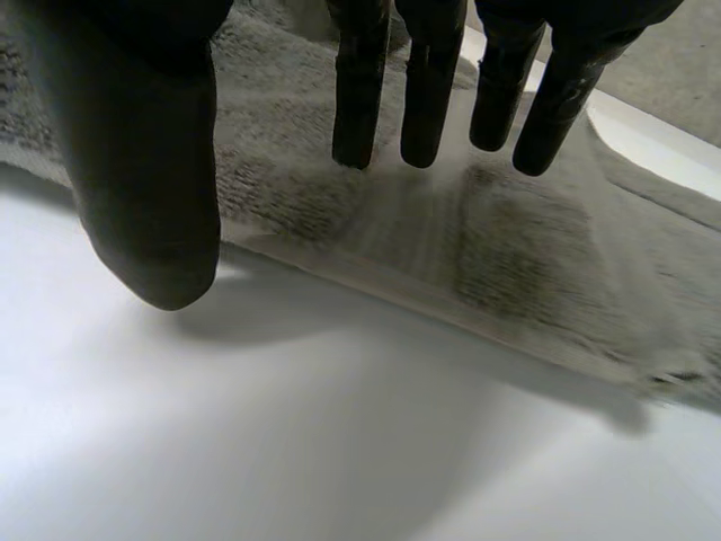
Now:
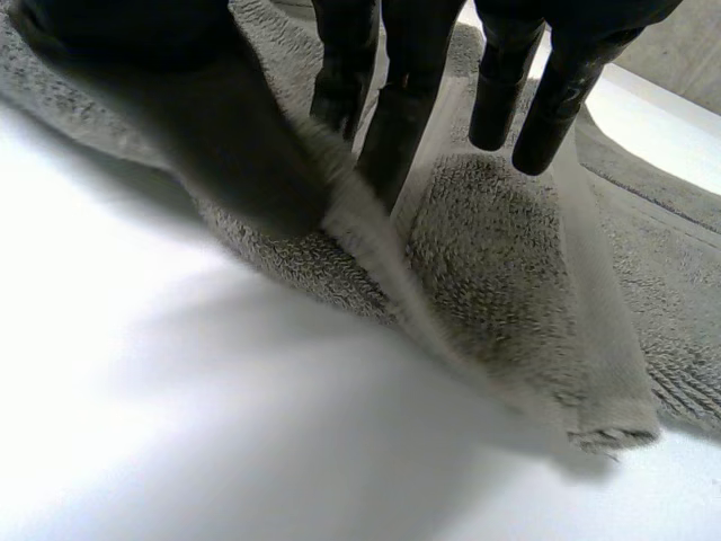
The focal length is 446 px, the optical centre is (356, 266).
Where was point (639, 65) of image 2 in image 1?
[666, 111]
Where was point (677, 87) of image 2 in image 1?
[712, 136]
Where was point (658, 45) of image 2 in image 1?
[688, 89]
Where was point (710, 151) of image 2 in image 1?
out of view
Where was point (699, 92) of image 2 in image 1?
out of view
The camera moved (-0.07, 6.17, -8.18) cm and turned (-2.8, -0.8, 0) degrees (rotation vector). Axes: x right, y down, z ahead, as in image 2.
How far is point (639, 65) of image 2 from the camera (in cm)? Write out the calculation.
Same point in image 1: (666, 111)
Lens distortion: small
With the camera's turn undone = (666, 111) rotated by (2.8, 0.8, 0) degrees = (681, 84)
Shift in x = 681 - 639 = 42 px
Pixels from centre = 681 - 356 = 325 px
Depth = (focal length * move right - pixels from centre * move ahead) / shift = (446 * (-0.07) - 325 * (-8.18)) / 42 = (-31.22 - (-2658.5)) / 42 = 2627.28 / 42 = 62.6 cm
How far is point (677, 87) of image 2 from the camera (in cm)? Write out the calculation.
Same point in image 1: (712, 136)
Lens distortion: small
With the camera's turn undone = (712, 136) rotated by (2.8, 0.8, 0) degrees = (728, 110)
Shift in x = 728 - 677 = 51 px
Pixels from centre = 728 - 356 = 372 px
Depth = (focal length * move right - pixels from centre * move ahead) / shift = (446 * (-0.07) - 372 * (-8.18)) / 51 = (-31.22 - (-3042.96)) / 51 = 3011.74 / 51 = 59.1 cm
